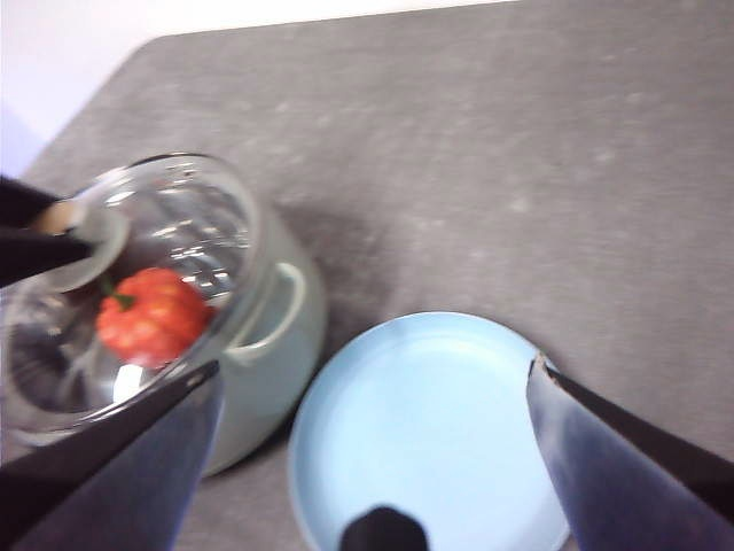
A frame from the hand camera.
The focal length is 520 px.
Q1. What depth would a depth sensor at the camera report for the point at <553, 379> in inches? Tell me briefly.
A1. I'd estimate 4.6 in.

Q2. Which one is less deep in the scene, the point at <224, 215> or the point at <632, 80>? Tell me briefly.
A2. That would be the point at <224, 215>.

Q3. Report the depth value at the point at <179, 185>. Answer in inches. Tell me briefly.
A3. It's about 16.7 in away.

Q4. If you stretched a string from the point at <553, 379> straight to the point at <179, 185>, how long would it be in inches? Tell me briefly.
A4. Straight line: 15.0 in.

Q5. How far from the camera would you say the point at <153, 117> is in inches? Tell me briefly.
A5. About 30.6 in from the camera.

